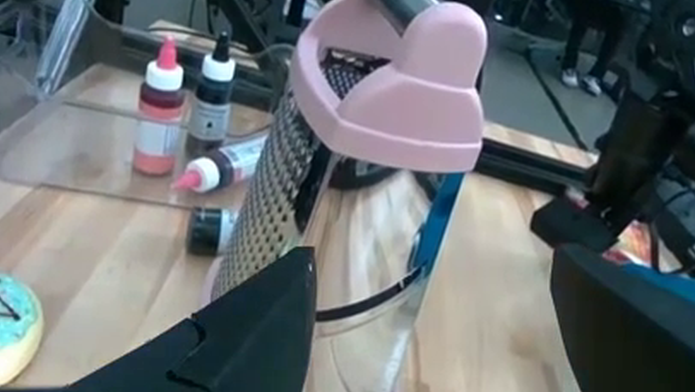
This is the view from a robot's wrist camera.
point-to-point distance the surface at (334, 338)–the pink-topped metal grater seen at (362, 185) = 9 centimetres.
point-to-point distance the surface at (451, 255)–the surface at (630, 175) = 18 centimetres.
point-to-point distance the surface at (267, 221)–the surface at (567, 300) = 21 centimetres.
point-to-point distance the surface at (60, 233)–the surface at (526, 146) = 61 centimetres.
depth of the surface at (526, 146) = 80 centimetres.
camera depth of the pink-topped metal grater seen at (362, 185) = 25 centimetres.
